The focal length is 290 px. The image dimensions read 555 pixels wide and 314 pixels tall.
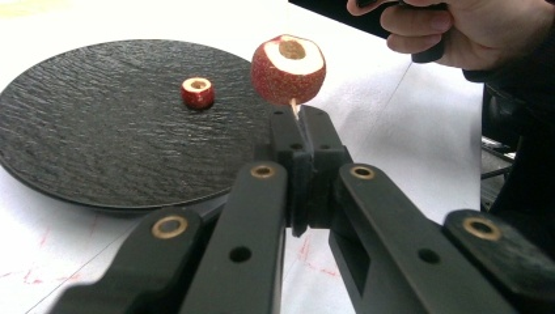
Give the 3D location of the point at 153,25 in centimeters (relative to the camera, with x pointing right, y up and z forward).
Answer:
(-16.1, 17.2, 36.8)

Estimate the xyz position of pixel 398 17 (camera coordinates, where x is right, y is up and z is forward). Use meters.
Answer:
(0.097, 0.112, 0.225)

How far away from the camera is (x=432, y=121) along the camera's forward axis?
321mm

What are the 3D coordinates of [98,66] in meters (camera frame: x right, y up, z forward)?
(-0.159, 0.081, 0.250)

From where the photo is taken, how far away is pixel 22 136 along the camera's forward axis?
177 mm

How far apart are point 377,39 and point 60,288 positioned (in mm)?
505

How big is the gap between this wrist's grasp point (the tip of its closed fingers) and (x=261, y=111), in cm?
14.7

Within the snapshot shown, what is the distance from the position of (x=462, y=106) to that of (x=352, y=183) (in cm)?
36.3

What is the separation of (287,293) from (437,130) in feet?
0.824

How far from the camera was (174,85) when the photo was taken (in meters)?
0.261

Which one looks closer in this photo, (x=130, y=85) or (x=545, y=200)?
(x=130, y=85)

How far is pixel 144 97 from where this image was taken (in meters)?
0.242

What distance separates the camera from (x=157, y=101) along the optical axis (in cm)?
24.2

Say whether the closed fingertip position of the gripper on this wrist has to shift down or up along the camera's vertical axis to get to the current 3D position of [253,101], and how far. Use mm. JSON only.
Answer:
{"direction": "up", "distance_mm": 46}

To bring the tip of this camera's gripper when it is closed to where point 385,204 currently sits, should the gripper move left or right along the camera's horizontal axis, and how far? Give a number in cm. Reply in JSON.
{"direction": "right", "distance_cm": 2.0}

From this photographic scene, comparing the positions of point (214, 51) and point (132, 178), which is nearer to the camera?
point (132, 178)

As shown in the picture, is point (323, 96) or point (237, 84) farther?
point (323, 96)

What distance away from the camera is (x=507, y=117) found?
347mm

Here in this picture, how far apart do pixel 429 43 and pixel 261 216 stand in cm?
23.2

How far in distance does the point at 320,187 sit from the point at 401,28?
197 millimetres

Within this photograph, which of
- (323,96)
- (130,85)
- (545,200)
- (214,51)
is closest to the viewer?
(130,85)

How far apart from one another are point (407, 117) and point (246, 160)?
0.210 m

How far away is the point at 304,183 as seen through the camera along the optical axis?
0.298 ft

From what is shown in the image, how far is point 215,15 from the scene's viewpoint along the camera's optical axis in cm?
42.9

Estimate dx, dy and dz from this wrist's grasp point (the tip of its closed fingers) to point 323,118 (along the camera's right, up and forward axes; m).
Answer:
(0.013, 0.010, 0.002)

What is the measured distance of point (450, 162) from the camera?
0.273 metres

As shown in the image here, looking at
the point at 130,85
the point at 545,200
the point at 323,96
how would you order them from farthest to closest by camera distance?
1. the point at 545,200
2. the point at 323,96
3. the point at 130,85
